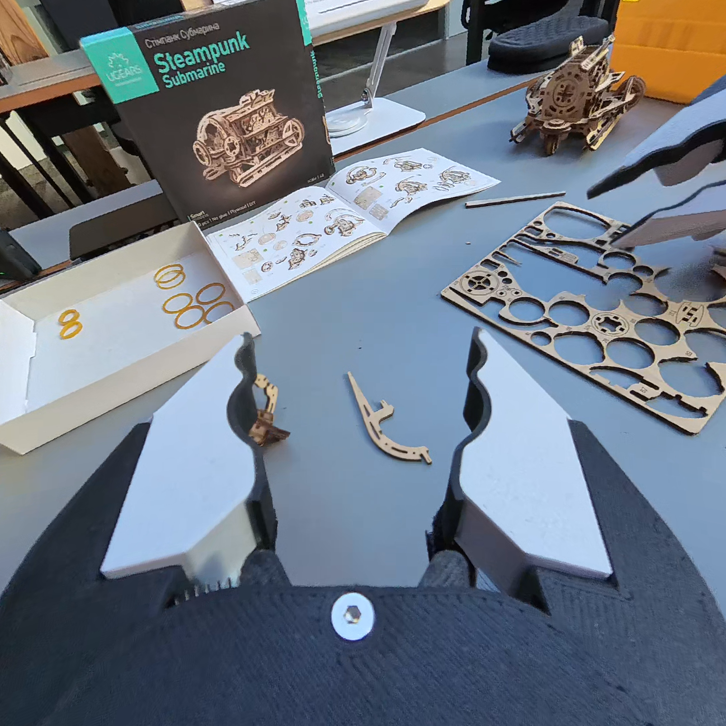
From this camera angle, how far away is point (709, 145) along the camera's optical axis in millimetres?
232

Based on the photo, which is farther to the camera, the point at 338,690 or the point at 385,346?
the point at 385,346

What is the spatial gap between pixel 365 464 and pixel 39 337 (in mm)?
337

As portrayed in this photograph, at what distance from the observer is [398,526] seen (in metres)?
0.190

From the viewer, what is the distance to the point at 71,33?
5.494 feet

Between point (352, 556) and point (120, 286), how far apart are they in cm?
35.5

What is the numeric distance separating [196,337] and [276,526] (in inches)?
5.83

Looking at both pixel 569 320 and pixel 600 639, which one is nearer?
pixel 600 639

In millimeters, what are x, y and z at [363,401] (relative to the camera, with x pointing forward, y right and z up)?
(239, 0, -26)

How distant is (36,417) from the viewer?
241mm

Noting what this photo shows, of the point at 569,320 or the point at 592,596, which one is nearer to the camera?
the point at 592,596

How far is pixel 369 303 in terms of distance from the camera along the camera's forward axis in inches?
11.98

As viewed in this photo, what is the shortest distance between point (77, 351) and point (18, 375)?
4.2cm

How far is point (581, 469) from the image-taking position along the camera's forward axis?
75 millimetres

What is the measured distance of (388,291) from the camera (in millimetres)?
311

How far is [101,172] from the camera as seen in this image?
7.303ft

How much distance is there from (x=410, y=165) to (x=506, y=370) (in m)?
0.411

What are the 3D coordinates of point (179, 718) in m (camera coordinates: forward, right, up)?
(0.042, -0.021, -0.041)

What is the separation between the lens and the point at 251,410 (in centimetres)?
10.7

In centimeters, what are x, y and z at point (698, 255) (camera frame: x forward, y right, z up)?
(28.0, 25.9, 8.3)

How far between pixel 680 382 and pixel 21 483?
42.2 cm
